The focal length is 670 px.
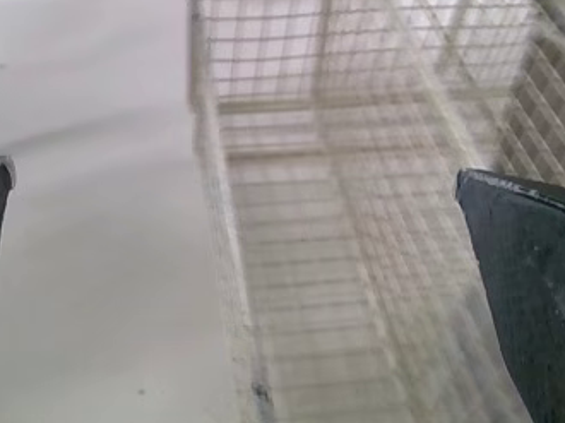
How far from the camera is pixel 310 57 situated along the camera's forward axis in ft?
1.205

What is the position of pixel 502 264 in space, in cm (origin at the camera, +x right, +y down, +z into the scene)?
(2.9, 0.7, 9.4)

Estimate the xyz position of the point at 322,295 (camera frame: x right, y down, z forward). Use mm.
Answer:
(16, 35, 296)

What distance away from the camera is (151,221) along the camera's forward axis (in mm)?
318

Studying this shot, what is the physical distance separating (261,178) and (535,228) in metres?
0.256

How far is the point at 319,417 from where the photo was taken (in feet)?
0.859

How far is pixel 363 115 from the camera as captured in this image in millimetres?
366

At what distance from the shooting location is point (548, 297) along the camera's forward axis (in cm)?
8.3

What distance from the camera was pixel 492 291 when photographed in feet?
0.318

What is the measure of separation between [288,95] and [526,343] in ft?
0.993

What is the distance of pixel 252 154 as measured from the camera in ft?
1.142

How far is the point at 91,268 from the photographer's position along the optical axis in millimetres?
298

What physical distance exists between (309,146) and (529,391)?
0.275m

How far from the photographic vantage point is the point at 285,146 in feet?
1.158

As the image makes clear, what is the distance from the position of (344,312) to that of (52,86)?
215 mm

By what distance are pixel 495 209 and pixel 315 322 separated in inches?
7.78

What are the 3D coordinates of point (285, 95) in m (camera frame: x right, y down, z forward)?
(0.001, -0.066, 0.377)
